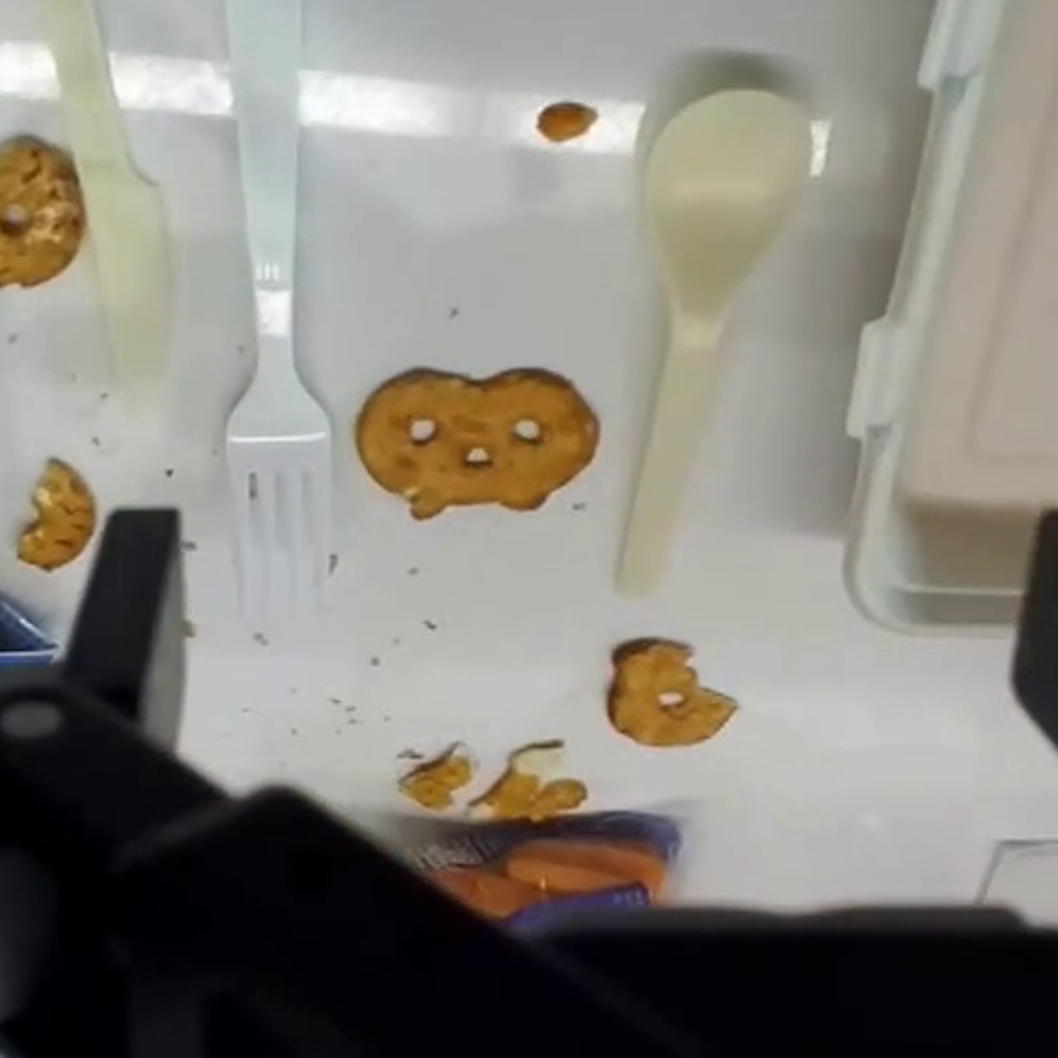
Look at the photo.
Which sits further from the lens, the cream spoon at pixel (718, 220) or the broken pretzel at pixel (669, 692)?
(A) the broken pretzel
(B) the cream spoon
(A)
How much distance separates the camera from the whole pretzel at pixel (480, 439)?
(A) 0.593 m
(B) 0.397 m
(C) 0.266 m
(B)
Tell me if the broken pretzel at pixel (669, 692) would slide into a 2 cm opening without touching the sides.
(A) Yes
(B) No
(B)
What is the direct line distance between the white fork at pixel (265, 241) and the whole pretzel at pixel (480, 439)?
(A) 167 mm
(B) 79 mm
(B)
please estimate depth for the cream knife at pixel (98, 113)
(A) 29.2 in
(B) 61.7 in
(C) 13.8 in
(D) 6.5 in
(C)
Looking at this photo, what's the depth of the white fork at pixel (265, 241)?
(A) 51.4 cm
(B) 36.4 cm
(B)
